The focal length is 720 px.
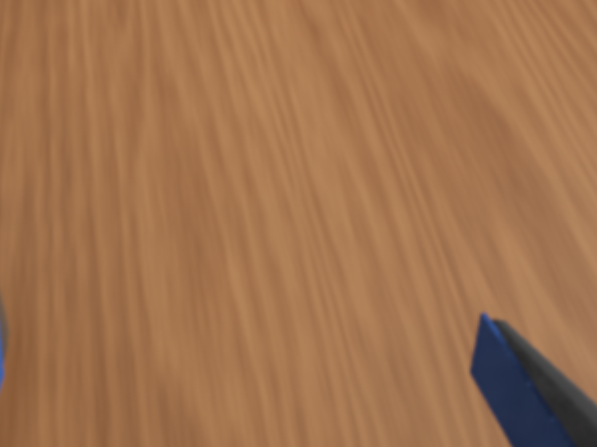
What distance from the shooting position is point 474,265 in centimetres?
23.4

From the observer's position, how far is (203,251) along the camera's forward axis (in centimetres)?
22.7

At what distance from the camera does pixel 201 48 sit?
10.67 inches

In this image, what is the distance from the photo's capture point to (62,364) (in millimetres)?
204

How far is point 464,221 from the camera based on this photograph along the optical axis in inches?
9.52

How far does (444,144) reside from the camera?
25.7 centimetres

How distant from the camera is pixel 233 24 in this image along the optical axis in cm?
27.9

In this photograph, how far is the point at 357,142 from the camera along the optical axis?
0.254 m

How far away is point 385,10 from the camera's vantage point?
0.289 meters
